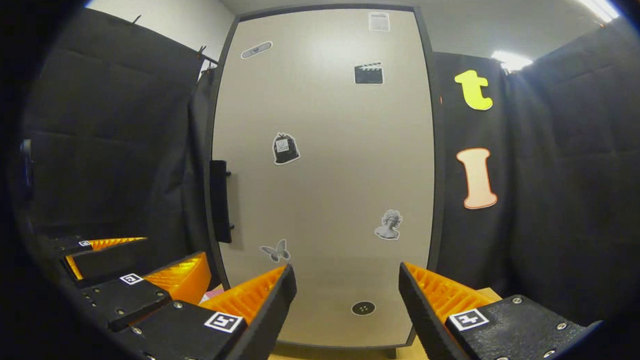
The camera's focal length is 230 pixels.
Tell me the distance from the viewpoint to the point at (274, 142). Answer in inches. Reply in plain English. The estimated depth of the point at (274, 142) from the camera is 13 inches.
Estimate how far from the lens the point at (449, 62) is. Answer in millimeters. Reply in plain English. Looking through the camera, the point at (449, 62) is about 942 millimeters away.
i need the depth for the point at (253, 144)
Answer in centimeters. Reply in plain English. The distance from the camera to the point at (253, 144) is 34 centimeters.
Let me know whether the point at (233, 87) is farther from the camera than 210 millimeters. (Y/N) Y.
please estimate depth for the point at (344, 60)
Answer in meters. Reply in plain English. The point at (344, 60) has a depth from the camera of 0.30 meters.
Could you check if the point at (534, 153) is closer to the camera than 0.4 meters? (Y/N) N.
